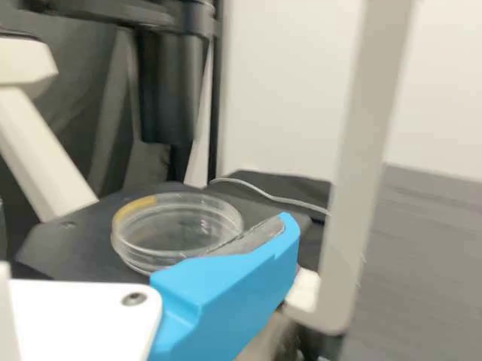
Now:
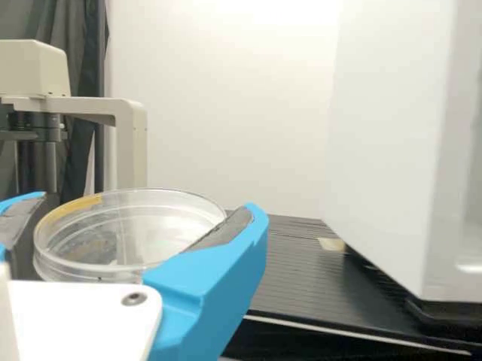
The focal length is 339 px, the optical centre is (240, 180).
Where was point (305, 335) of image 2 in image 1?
out of view
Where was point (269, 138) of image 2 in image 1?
[458, 63]
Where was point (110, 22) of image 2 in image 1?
out of view
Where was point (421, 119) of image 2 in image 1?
out of view
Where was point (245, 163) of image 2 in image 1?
[412, 99]
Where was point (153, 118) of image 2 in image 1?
[287, 34]
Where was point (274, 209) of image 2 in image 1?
[448, 166]
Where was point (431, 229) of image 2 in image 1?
out of view
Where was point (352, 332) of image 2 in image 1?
out of view
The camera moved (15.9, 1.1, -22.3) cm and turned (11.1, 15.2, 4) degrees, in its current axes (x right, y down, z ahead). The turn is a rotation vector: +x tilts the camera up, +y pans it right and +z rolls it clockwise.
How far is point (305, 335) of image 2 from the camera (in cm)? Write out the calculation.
Match in image 1: out of view, so can't triangulate
Depth by eye ~ 37.8 cm
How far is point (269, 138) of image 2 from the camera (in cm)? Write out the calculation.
Match in image 1: (458, 63)
Lens distortion: small
Without the rotation = (458, 63) rotated by (-11.1, -15.2, -4) degrees = (336, 132)
Shift in x = 336 - 269 = 67 px
Pixels from centre = 336 - 240 = 96 px
Depth = (focal length * move right - pixels from centre * move ahead) / shift = (339 * 15.9 - 96 * (-22.3)) / 67 = (5390.1 - (-2140.8)) / 67 = 7530.9 / 67 = 112.4 cm
